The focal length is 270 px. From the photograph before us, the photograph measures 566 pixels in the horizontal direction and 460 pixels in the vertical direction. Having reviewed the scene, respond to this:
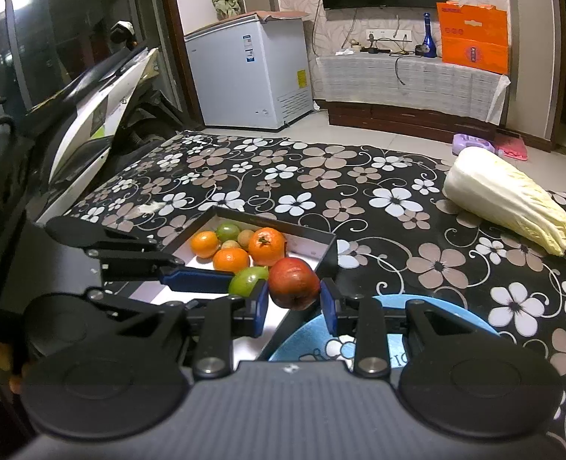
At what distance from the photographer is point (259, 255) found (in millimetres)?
283

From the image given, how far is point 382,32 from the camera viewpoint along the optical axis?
4.940 feet

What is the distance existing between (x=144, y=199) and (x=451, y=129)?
161.7cm

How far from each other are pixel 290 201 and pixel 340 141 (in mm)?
1358

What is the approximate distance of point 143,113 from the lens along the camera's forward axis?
1.208 metres

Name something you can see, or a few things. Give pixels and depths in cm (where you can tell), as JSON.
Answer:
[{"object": "white freezer", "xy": [251, 63], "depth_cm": 160.9}, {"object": "blue plate", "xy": [397, 301]}, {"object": "red fruit", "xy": [294, 283], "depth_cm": 13.9}]

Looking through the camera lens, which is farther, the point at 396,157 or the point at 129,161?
the point at 129,161

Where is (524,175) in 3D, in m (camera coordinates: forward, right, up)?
(0.240, 0.299, 0.063)

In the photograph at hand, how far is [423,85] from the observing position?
128.2 centimetres

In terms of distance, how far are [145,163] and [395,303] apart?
66.8 centimetres

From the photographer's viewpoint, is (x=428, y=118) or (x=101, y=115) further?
(x=428, y=118)

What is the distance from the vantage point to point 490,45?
34.76 inches

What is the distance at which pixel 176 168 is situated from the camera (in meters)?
0.572

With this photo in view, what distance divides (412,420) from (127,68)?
1.382 m

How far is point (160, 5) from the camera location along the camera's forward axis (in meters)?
1.556

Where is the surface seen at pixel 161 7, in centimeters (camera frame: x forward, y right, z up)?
(157.6, -103.8, 182.7)

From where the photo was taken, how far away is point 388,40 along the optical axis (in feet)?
4.977

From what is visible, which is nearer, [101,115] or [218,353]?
[218,353]
